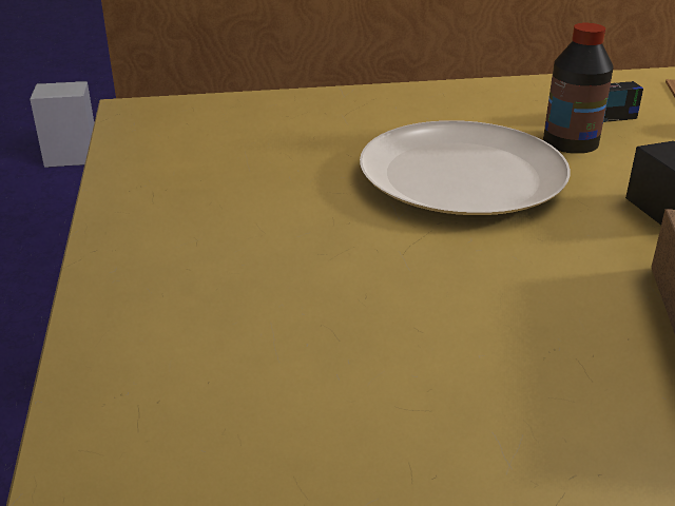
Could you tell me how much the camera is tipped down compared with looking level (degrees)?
roughly 32 deg
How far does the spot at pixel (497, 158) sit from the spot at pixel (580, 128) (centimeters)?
roughly 9.1 cm
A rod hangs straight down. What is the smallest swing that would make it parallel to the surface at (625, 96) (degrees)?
roughly 0 deg
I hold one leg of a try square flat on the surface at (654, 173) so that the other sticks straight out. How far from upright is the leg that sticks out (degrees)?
roughly 90 deg
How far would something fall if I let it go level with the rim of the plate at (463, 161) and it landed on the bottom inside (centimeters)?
roughly 1.4 cm
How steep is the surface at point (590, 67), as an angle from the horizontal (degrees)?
roughly 57 deg
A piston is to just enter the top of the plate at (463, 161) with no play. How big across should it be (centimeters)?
roughly 19.3 cm
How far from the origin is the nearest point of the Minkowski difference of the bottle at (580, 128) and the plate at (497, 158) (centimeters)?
roughly 2.4 cm
